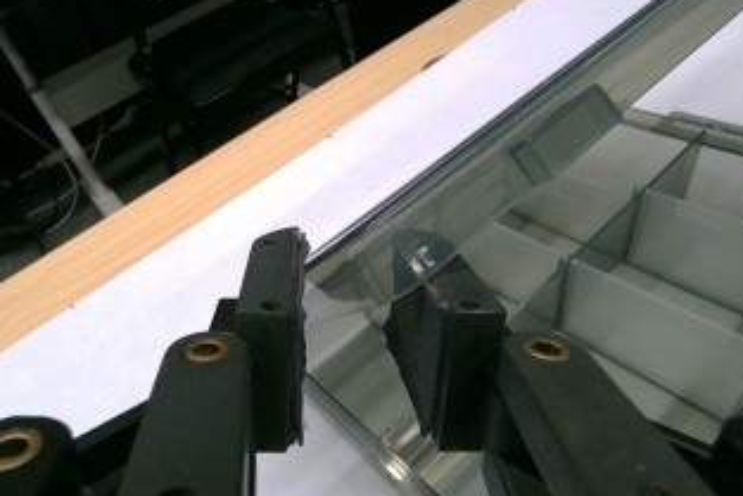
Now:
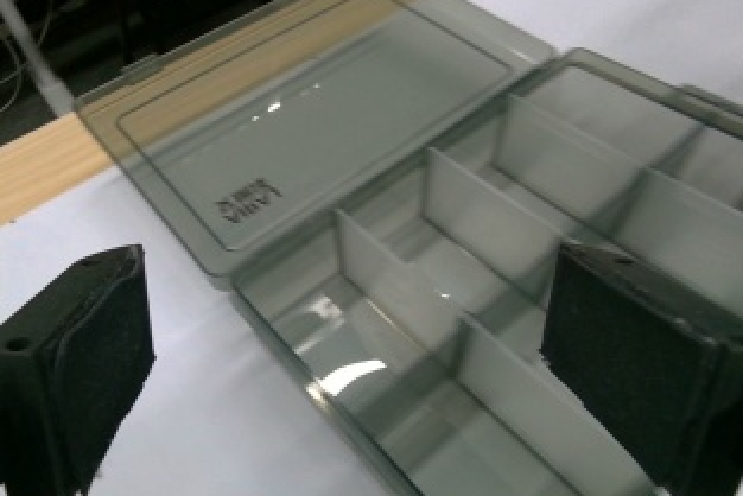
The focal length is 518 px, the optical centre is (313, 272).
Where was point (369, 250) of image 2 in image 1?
hidden
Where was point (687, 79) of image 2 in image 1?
[683, 109]
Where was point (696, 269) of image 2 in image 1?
[714, 279]
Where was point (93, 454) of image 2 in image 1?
on the gripper
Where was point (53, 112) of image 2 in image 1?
[106, 220]
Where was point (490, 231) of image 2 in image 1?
[503, 265]
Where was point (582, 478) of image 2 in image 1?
hidden
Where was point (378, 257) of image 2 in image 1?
hidden
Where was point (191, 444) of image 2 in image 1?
hidden
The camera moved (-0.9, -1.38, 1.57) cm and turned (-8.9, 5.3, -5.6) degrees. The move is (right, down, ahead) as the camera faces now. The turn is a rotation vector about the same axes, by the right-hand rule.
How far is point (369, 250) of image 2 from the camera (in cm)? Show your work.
Match in image 1: hidden, so can't triangulate
Depth ≈ 18.7 cm
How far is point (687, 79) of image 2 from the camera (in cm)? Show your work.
Match in image 1: (683, 109)
Lens distortion: small
Without the rotation = (683, 109) rotated by (8.9, -5.3, 5.6) degrees = (650, 64)
Parallax in x = 650 − 687 = -37 px
Pixels from centre = 650 − 313 = 337 px
Depth = (focal length × move right − pixels from centre × move ahead) / parallax = (518 × (-0.9) − 337 × 1.57) / (-37) = (-466.2 − 529.09) / (-37) = -995.29 / (-37) = 26.9 cm
